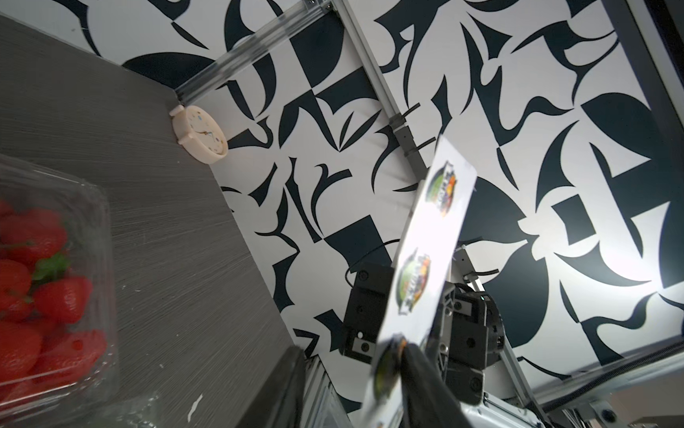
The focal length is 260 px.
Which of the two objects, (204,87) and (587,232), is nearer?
(587,232)

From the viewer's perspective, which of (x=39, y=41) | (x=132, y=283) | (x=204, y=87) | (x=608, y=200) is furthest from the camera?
(x=204, y=87)

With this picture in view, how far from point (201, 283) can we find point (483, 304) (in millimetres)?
449

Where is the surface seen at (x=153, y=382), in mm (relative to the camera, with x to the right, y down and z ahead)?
(-234, 196, 337)

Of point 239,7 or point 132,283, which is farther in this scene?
point 239,7

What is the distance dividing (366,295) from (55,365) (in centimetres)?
25.7

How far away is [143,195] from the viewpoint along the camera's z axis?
1.440 ft

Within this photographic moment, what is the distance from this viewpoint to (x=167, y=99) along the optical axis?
23.74 inches

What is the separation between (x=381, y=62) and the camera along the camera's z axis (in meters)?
0.621

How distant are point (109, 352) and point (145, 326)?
4.77 inches

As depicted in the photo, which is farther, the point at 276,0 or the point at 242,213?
the point at 242,213

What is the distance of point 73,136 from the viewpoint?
375 mm

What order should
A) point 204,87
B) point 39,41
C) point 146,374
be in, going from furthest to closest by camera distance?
point 204,87
point 39,41
point 146,374

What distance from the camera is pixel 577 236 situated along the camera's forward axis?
57.3 centimetres

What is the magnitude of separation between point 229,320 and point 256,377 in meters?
0.110

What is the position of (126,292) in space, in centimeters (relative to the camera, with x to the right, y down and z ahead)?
(-28.1, 9.6, 35.3)

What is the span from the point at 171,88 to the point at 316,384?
0.761 meters

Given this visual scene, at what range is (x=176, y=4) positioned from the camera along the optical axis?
49.0 centimetres

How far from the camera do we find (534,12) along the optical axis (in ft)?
1.801

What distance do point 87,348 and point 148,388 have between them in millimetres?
129

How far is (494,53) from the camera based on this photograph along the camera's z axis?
57.2 cm

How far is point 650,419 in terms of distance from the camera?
52.9 centimetres

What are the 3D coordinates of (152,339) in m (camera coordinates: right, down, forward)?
(-0.250, 0.156, 0.358)
